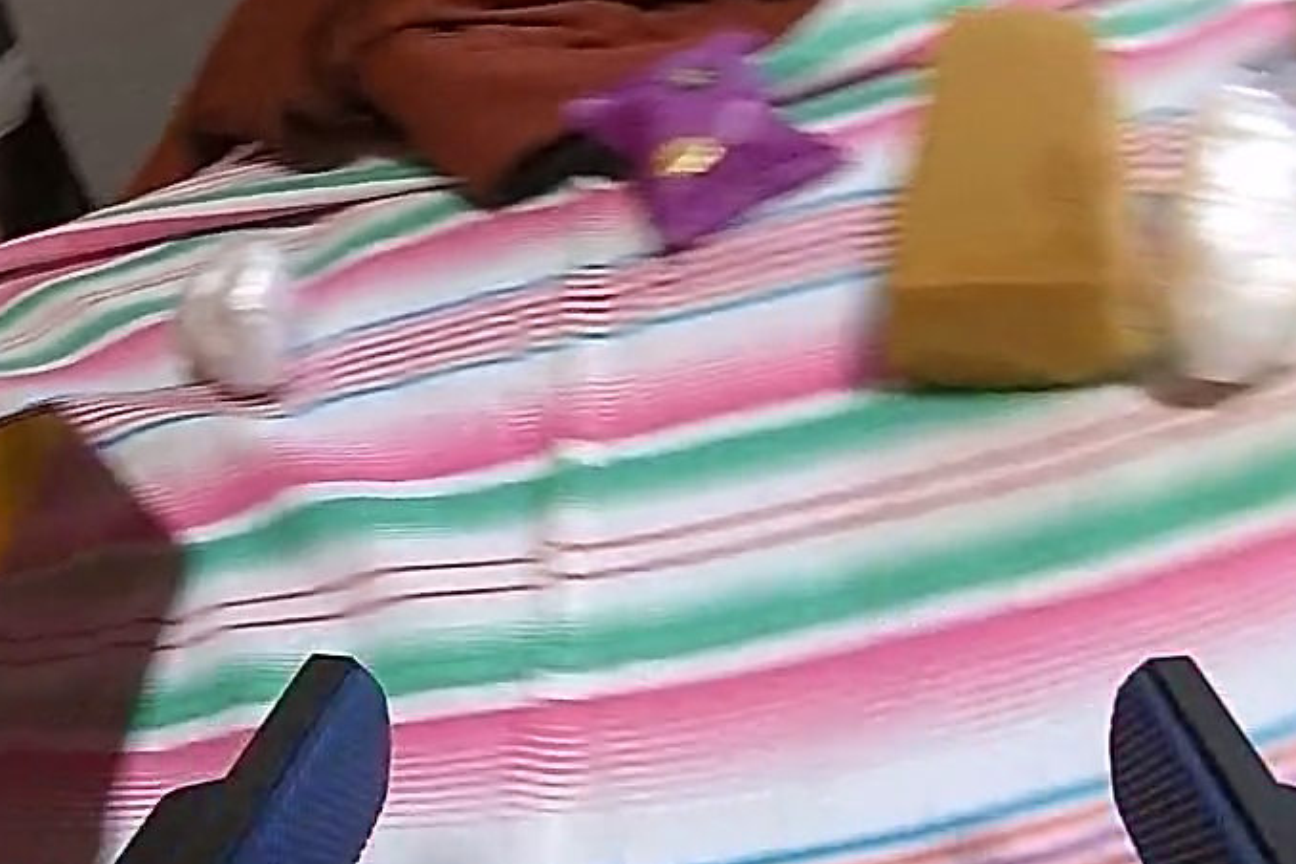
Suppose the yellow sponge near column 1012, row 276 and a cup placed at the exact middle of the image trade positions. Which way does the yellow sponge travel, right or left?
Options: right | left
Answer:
left
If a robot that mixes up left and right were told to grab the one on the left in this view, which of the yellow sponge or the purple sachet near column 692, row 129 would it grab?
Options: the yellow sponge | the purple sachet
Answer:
the yellow sponge
